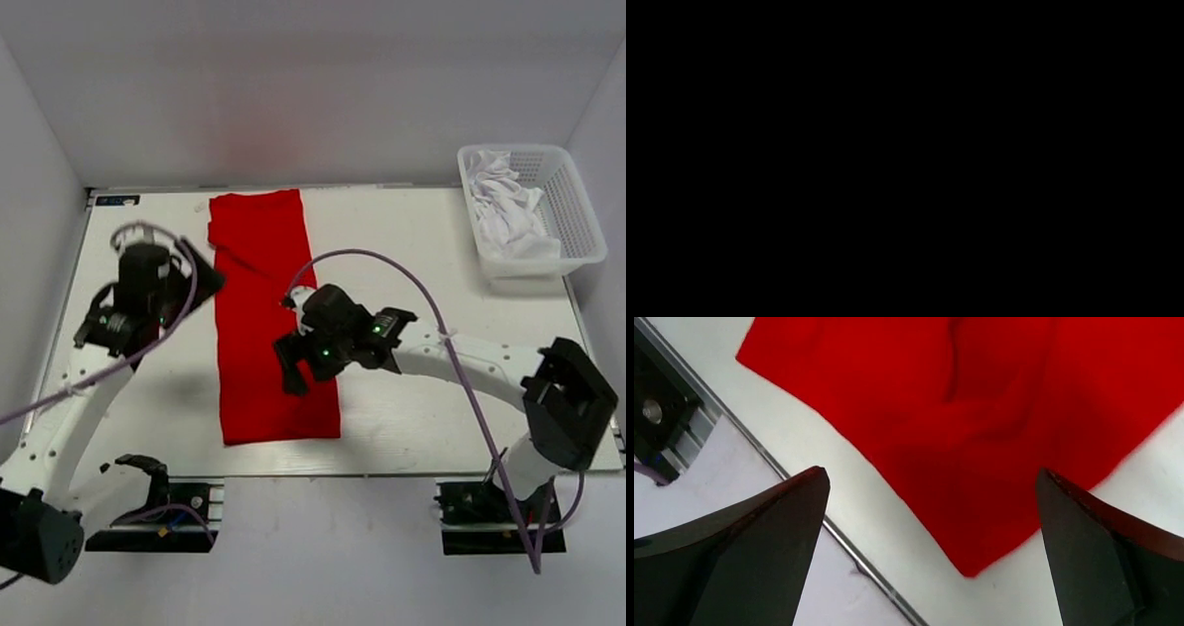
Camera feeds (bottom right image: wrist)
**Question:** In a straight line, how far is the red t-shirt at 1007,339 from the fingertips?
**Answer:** 0.098 metres

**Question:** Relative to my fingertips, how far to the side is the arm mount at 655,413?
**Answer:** left 0.232 metres

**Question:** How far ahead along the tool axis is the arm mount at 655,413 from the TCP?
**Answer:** 0.126 metres

